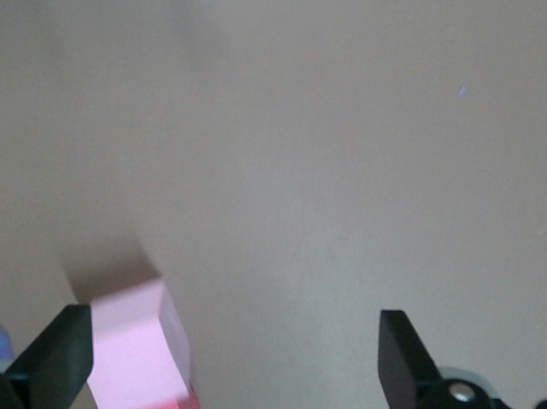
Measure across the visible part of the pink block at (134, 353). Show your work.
Physical span ≈ 8.8 cm
Edges: (114, 293), (153, 406)
Span in pixels = √((153 − 114)² + (406 − 293)²) = 120 px
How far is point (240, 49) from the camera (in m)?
0.361
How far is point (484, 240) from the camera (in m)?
0.405
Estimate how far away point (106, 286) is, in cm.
37.4
